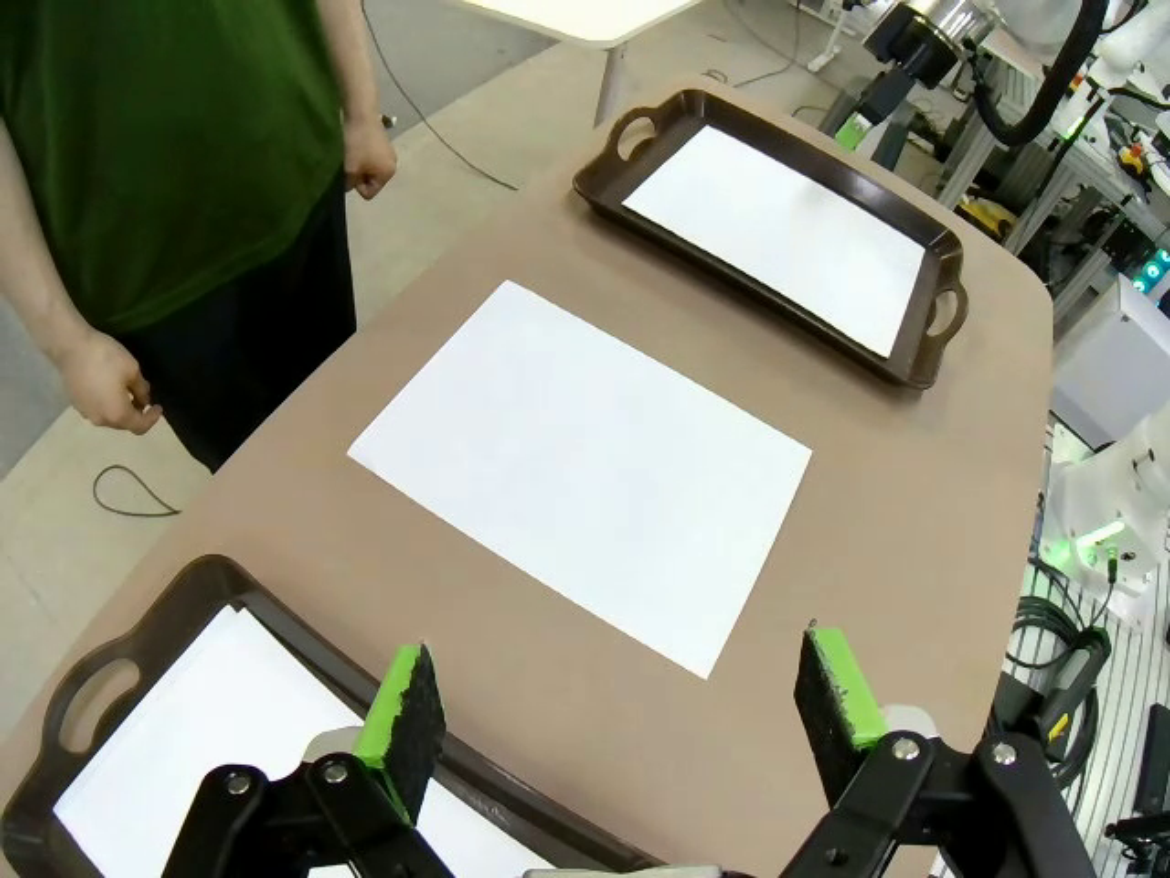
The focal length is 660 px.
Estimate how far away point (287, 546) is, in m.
0.414
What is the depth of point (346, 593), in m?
0.407
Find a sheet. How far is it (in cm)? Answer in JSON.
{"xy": [635, 492], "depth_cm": 47.7}
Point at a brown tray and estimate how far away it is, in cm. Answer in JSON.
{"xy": [607, 182], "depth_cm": 63.1}
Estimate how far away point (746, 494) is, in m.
0.491
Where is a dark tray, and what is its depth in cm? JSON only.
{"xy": [485, 778], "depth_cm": 35.2}
